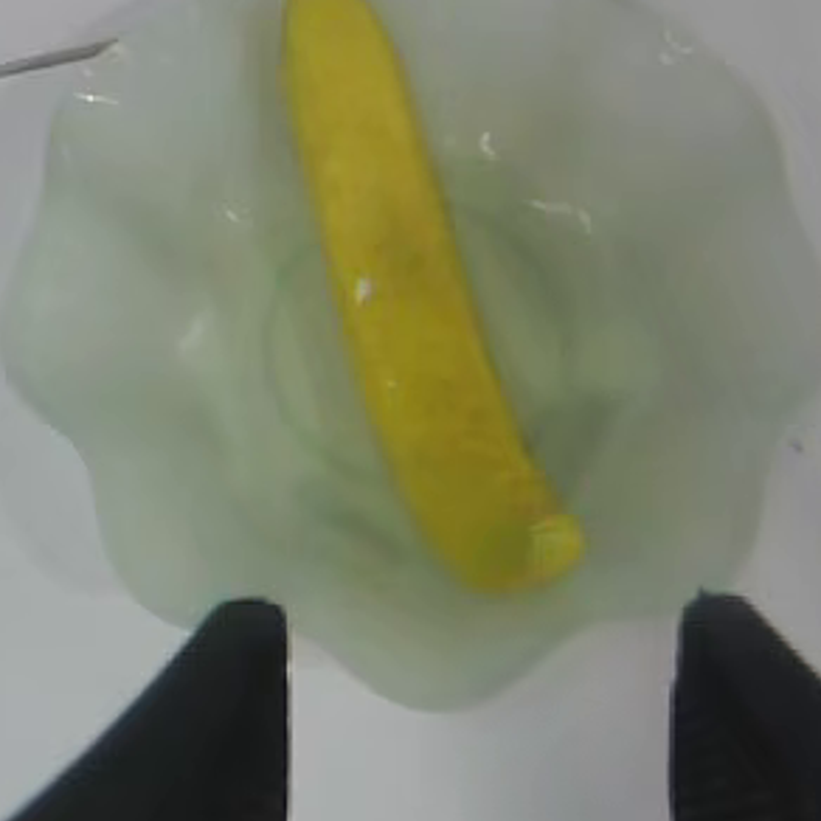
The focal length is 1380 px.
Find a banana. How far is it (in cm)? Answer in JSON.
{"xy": [406, 307], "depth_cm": 38.2}
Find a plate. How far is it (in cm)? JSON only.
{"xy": [681, 212], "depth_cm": 41.0}
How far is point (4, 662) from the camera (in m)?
0.38
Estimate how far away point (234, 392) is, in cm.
40.6
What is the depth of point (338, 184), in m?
0.39
